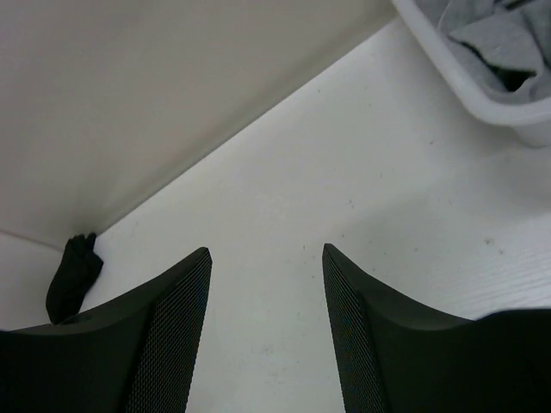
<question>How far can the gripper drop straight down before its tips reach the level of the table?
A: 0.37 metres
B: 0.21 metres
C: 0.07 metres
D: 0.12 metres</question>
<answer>B</answer>
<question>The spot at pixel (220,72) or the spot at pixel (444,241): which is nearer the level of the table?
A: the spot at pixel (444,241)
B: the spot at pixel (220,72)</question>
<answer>A</answer>
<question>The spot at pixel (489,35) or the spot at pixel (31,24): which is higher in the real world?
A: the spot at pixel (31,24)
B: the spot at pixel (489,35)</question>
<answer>A</answer>
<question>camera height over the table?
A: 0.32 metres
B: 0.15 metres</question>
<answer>A</answer>
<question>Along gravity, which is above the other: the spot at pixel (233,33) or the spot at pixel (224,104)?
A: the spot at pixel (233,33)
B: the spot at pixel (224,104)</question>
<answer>A</answer>
